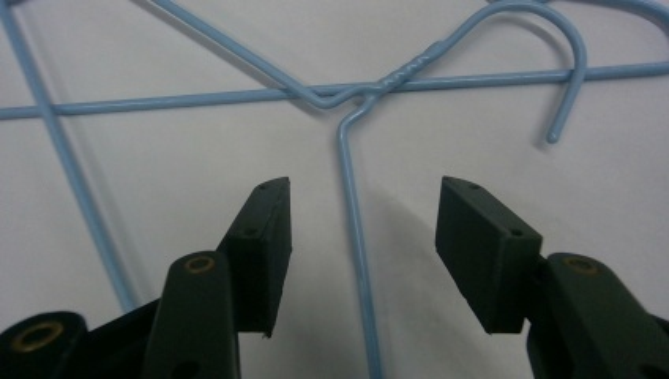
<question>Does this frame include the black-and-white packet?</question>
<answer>no</answer>
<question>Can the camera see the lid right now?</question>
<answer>no</answer>
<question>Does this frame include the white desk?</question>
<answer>yes</answer>
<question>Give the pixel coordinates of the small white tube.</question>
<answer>I can't tell, because I don't see any small white tube.</answer>
